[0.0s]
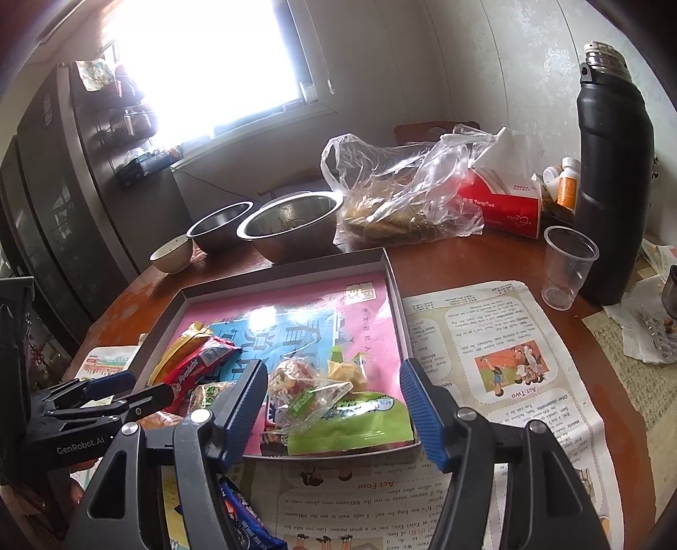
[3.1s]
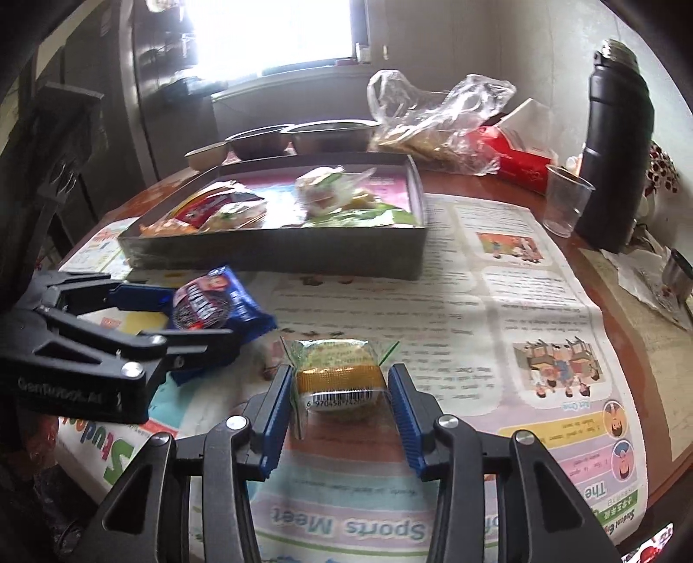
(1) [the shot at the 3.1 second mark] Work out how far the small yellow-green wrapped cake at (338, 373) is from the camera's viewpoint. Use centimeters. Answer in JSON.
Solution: {"value_cm": 10.6}
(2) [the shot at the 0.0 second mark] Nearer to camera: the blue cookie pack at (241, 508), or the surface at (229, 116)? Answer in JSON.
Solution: {"value": "blue cookie pack at (241, 508)"}
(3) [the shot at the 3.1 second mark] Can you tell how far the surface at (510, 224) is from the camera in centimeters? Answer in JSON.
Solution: {"value_cm": 23.8}
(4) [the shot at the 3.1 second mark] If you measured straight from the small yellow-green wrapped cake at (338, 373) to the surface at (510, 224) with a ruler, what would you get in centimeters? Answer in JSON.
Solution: {"value_cm": 25.2}
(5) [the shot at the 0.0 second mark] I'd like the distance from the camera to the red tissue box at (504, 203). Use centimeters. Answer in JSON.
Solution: {"value_cm": 31.0}
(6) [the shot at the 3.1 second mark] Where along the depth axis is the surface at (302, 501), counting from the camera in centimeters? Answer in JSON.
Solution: {"value_cm": 8.8}
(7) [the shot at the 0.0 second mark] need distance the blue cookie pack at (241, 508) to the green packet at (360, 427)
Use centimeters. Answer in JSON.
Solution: {"value_cm": 10.0}
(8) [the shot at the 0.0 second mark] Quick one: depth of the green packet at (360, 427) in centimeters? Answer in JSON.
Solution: {"value_cm": 14.1}
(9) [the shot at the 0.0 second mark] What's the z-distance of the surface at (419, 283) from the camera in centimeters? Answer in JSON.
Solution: {"value_cm": 29.5}
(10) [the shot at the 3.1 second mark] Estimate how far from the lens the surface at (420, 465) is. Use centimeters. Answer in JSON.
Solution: {"value_cm": 6.3}
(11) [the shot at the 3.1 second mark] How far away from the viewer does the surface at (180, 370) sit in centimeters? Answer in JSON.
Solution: {"value_cm": 9.5}
